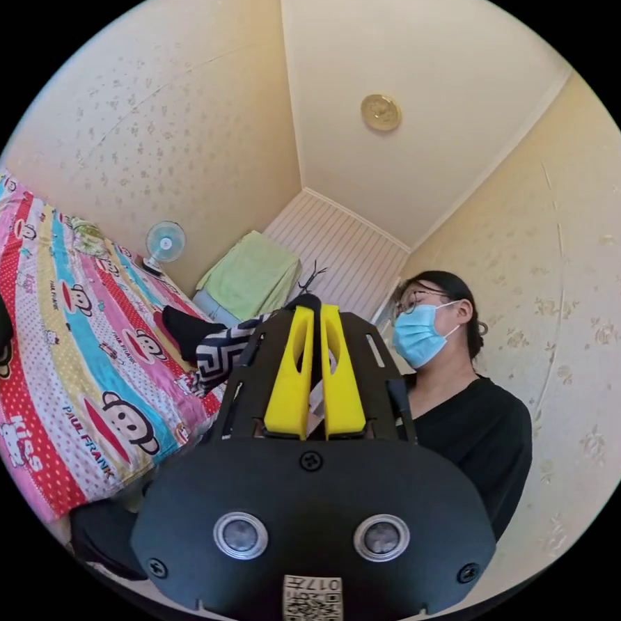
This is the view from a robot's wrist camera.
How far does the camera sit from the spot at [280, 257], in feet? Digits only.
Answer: 10.1
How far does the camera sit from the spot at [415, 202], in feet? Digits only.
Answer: 7.8
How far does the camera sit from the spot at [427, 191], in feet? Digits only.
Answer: 6.7
